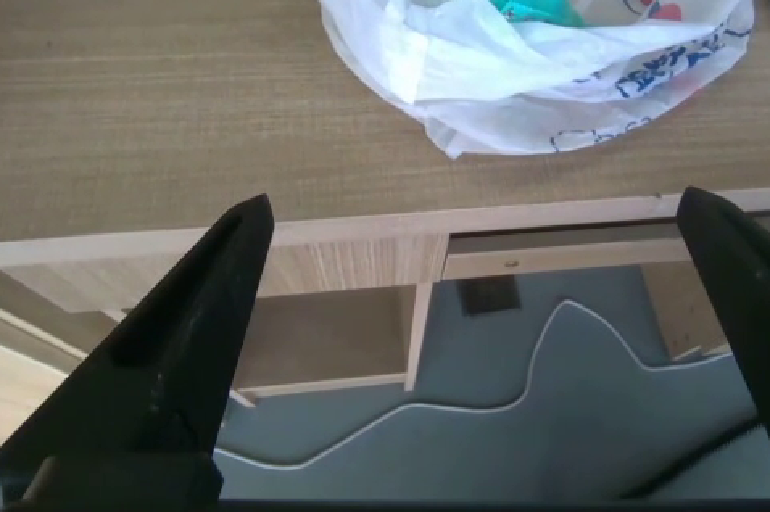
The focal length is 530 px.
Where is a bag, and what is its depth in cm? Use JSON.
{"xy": [554, 29], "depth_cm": 26.3}
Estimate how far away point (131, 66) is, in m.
0.325
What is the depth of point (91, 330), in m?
0.457
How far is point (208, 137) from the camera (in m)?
0.304
